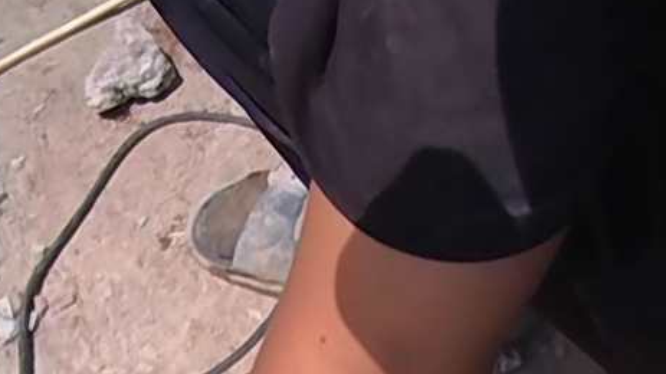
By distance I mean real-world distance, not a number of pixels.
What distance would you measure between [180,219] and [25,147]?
0.516 ft

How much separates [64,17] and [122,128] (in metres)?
0.162

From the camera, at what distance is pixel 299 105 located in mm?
234

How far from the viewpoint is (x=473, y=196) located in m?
0.205

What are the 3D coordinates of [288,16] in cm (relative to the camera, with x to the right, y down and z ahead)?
(-1.3, -4.8, 23.8)

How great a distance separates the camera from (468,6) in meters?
0.191

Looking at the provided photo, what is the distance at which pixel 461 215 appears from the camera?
20.7cm

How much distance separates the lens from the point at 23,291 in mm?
591

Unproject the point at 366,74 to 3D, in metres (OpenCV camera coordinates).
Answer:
(0.008, -0.028, 0.215)

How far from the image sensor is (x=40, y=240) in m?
0.622

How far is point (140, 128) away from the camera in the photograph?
70.9cm

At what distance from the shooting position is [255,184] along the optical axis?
0.617 m

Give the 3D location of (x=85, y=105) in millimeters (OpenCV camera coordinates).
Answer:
(-221, -73, 716)

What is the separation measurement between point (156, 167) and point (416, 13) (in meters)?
0.512

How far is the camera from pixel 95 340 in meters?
0.578

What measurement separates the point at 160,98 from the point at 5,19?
0.193 m

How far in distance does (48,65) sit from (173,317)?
0.299 m
